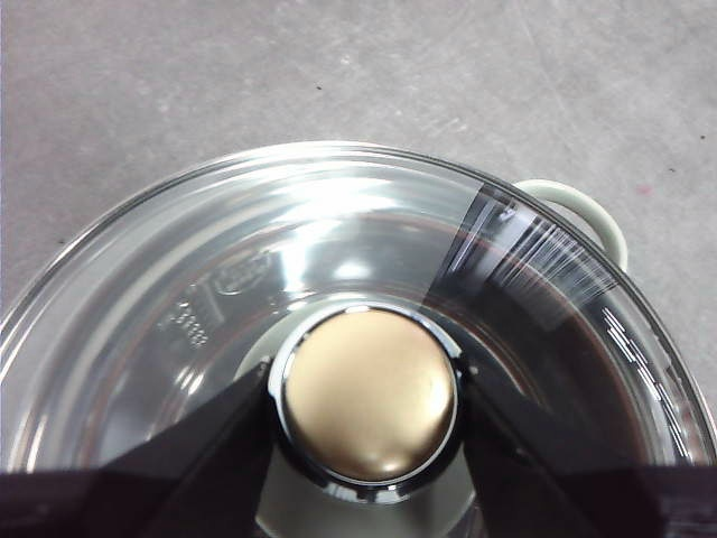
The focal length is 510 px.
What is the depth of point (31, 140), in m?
0.377
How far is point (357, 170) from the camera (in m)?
0.198
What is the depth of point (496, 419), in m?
0.096
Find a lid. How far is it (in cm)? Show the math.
Location: (187, 286)
Endpoints: (15, 308), (644, 301)
Span in the image = √((644 - 15)² + (308 - 301)²) = 629 px
True span ≈ 21.7 cm
Depth = focal length · true span / span in the image = 510 · 21.7 / 629 = 17.6 cm
